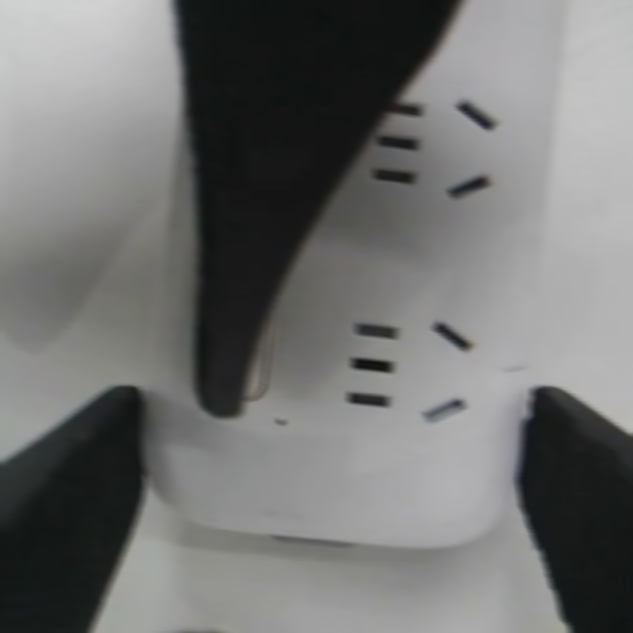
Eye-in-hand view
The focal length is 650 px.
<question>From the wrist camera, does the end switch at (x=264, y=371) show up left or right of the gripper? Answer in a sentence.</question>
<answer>To line up with the end switch at (x=264, y=371), the gripper must shift left.</answer>
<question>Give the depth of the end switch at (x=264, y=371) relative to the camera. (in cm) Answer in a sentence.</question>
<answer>From the lens, the end switch at (x=264, y=371) is about 11.7 cm away.</answer>
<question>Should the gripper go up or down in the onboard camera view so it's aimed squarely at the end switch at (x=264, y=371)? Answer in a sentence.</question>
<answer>To line up on the end switch at (x=264, y=371), the camera view shows the gripper should go up.</answer>
